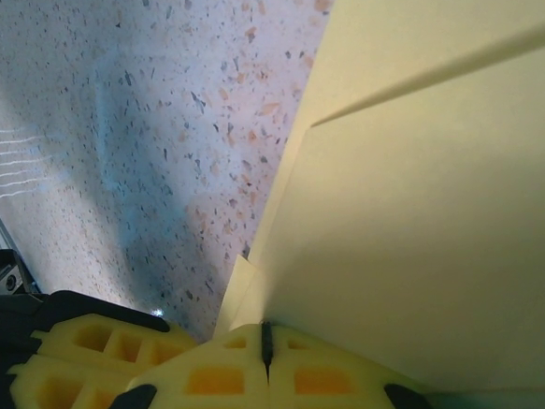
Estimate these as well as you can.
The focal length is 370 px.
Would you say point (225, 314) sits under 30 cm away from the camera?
Yes.
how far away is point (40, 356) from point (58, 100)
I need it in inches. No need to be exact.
5
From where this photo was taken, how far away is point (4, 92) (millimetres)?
272
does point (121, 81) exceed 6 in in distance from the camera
No.
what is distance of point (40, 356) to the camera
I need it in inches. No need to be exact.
4
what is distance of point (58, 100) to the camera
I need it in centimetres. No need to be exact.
18
